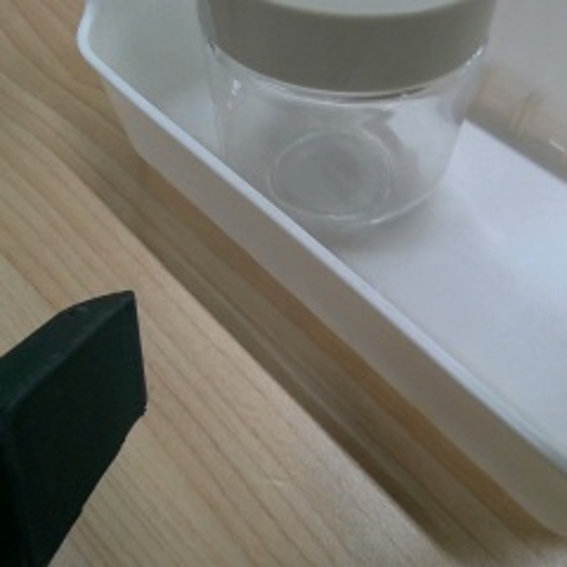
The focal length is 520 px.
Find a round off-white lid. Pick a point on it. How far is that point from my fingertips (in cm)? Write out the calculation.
Where the fingertips would meet: pixel (370, 313), depth ≈ 11.2 cm
Round off-white lid: pixel (346, 46), depth ≈ 11.0 cm
Forward = object depth − fingertip depth = 11.0 − 11.2 = -0.2 cm
Right of the fingertips ≈ -0.5 cm
Down from the fingertips ≈ -5.7 cm
Total distance = √(forward² + right² + down²) = √((-0.2)² + (-0.5)² + (-5.7)²) = 5.7 cm
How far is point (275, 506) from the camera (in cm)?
13.9
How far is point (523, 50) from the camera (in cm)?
20.1
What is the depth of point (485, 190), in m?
0.20
